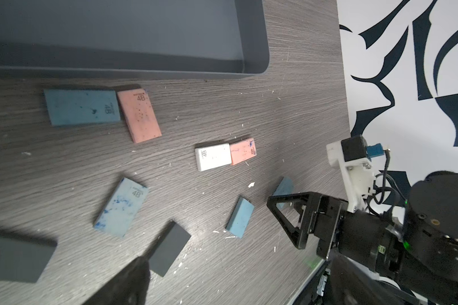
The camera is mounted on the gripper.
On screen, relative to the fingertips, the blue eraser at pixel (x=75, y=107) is higher.
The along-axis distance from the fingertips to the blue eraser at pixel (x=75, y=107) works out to 8.6 centimetres.
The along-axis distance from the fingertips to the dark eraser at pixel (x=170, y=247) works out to 7.4 centimetres.
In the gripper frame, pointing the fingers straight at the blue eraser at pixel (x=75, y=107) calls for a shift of 12.4 centimetres to the left and 5.6 centimetres up.
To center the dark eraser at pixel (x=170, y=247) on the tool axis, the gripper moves 6.8 centimetres to the left and 7.3 centimetres down.
